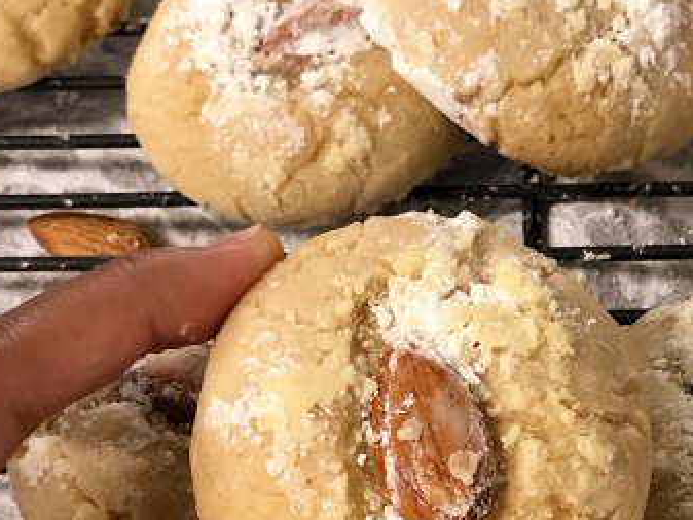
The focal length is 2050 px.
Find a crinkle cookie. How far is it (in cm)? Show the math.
Pixel: (422, 440)
Edge pixels: (204, 395), (644, 490)
Apparent span = √((644 − 204)² + (490 − 395)²) = 450 px
Real span ≈ 5.7 cm
Depth = focal length × real span / apparent span = 2050 × 5.7 / 450 = 26.0 cm
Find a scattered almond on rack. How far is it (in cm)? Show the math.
Pixel: (89, 235)
Edge pixels: (29, 229), (159, 241)
Apparent span = √((159 − 29)² + (241 − 229)²) = 131 px
Real span ≈ 2.1 cm
Depth = focal length × real span / apparent span = 2050 × 2.1 / 131 = 32.9 cm
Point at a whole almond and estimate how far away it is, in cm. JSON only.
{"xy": [430, 444], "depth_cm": 25.5}
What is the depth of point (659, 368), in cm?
29.4
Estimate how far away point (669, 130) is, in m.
0.317
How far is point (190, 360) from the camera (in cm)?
29.8
